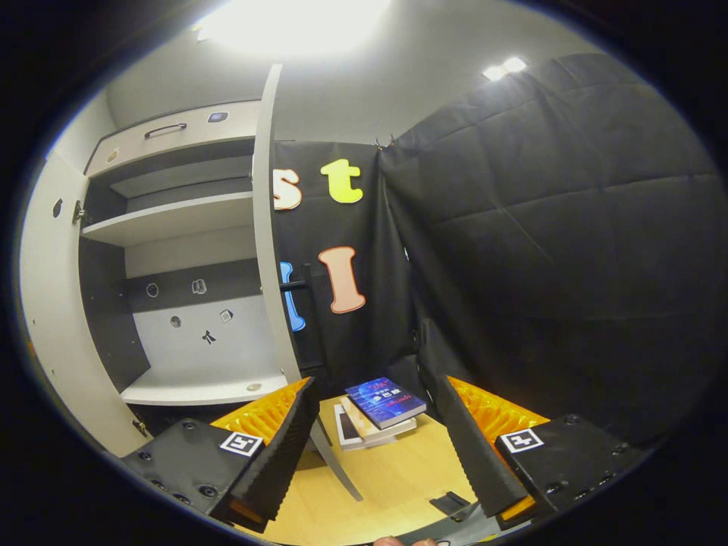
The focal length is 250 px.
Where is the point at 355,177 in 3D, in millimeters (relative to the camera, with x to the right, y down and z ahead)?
(-49, -543, 1135)

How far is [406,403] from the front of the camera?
639mm

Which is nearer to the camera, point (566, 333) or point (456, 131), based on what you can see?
point (566, 333)

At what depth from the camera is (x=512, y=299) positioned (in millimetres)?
648

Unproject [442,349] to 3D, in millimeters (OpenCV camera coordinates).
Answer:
(351, 391, 1003)

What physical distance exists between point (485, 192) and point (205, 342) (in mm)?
1010

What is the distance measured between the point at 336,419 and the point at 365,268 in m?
0.742

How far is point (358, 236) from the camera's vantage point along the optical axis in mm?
1109

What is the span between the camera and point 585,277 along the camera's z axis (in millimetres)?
419

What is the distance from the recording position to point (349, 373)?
3.382 ft

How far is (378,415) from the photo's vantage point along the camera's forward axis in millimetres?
595

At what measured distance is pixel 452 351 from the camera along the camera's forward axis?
971 millimetres

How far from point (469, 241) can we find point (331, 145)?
902mm

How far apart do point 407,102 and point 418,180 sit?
763 millimetres

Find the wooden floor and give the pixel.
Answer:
(383, 485)

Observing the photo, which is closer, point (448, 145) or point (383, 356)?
point (448, 145)

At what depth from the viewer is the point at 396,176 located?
1.088 meters

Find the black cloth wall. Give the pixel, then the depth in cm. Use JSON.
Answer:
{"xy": [557, 250], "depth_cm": 48.7}

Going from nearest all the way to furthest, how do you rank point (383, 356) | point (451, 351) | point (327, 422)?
point (327, 422), point (451, 351), point (383, 356)
